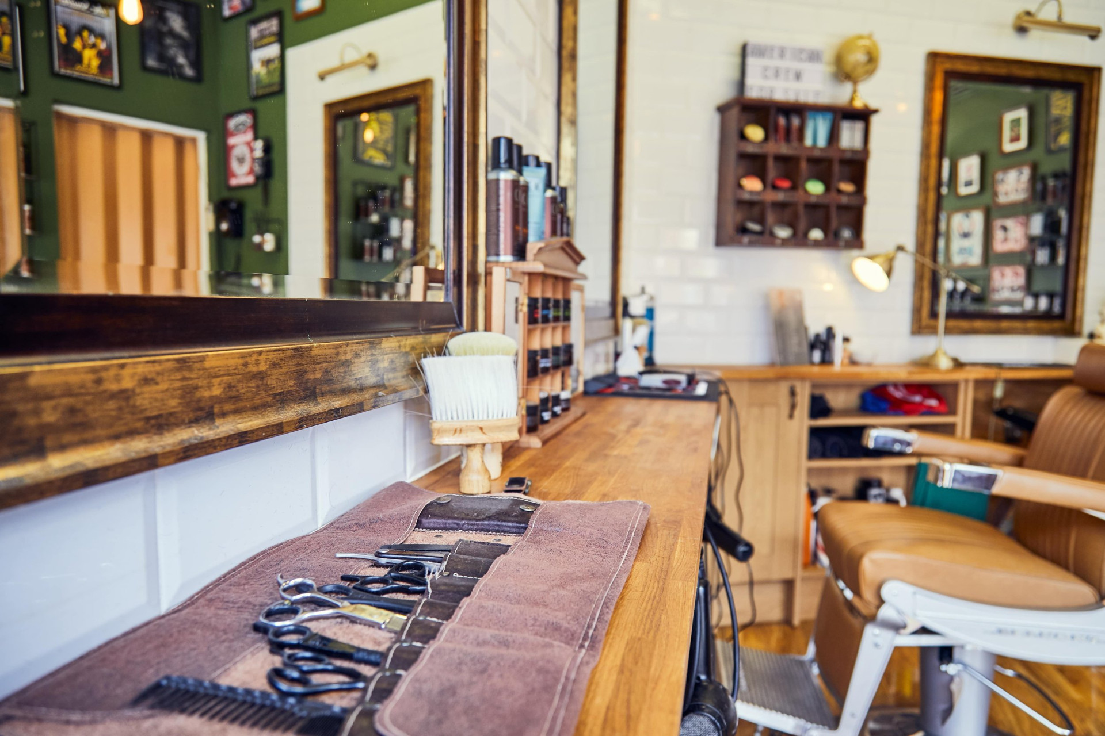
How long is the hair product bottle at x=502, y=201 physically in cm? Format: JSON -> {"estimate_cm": 19.0}
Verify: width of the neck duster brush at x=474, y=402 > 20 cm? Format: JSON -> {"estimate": false}
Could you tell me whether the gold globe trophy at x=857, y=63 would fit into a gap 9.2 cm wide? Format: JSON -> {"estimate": false}
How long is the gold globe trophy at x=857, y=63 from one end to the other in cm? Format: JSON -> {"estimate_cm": 23.5}
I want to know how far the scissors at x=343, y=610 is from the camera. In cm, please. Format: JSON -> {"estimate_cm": 59.7}
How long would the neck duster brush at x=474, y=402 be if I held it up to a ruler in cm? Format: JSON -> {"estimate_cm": 18.7}
